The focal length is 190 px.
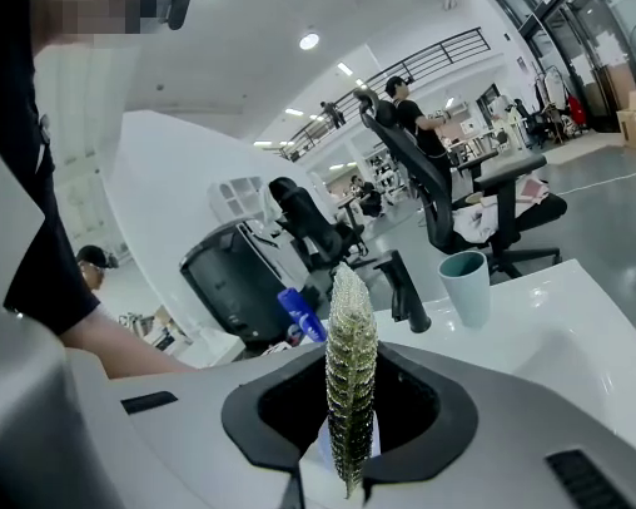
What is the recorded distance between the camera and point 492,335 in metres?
0.22

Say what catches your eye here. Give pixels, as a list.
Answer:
- scrubber (349,344)

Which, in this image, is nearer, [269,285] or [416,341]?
[416,341]

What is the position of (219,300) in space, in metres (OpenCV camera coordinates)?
(-0.771, 0.353, 1.422)

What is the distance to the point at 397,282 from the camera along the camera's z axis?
31.2 centimetres

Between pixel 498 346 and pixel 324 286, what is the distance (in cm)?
192.1

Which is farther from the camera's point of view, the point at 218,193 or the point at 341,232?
the point at 218,193

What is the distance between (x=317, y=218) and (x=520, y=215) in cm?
125.0

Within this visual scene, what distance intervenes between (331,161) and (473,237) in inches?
230.83

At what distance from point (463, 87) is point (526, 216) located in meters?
5.65

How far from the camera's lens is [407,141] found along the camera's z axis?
0.62 metres

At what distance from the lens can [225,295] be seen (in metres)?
1.38

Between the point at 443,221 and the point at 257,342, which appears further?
the point at 257,342

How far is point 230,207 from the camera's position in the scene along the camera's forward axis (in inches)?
102.32

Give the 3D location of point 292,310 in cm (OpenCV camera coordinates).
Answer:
(-6.3, 13.3, 45.0)

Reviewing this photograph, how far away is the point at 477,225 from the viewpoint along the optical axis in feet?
1.63

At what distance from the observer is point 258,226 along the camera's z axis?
164.3 cm

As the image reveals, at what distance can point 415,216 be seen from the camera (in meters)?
2.50
